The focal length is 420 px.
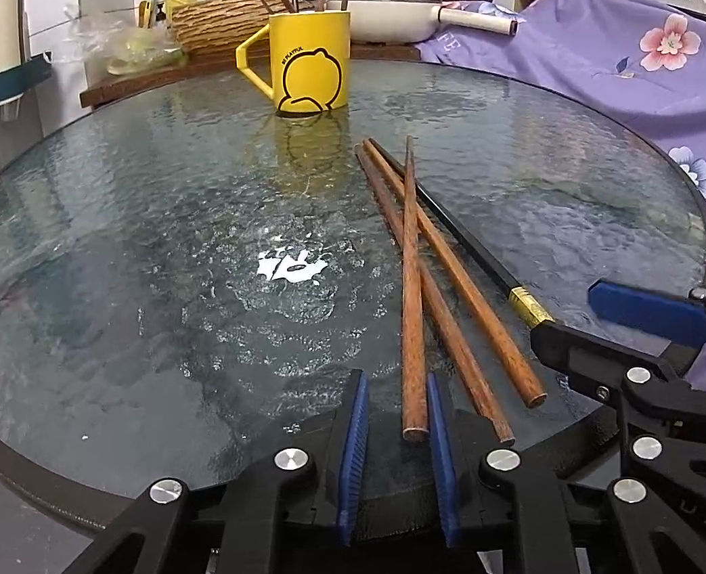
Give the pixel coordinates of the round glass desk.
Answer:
(129, 252)

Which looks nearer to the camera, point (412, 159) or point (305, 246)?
point (305, 246)

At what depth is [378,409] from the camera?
0.134m

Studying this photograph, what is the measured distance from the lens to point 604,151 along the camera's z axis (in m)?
0.333

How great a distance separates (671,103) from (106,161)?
876 millimetres

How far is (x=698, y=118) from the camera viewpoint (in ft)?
1.635

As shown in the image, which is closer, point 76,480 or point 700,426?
point 700,426

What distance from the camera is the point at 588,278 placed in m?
0.184

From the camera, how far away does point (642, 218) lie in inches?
9.17

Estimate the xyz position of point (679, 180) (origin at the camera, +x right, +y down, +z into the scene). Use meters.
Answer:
(0.303, -0.099, 0.290)

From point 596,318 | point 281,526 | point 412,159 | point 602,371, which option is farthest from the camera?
point 412,159

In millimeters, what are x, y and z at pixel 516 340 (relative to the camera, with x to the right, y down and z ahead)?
(64, 21, 153)

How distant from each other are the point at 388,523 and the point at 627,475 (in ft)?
0.210

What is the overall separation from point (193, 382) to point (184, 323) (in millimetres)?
34

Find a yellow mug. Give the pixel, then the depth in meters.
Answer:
(309, 63), 0.365 meters

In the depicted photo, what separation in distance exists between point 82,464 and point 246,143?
289mm

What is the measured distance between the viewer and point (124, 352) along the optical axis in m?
0.155

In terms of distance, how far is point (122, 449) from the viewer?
0.393ft

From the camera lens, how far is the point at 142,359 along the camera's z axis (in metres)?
0.152
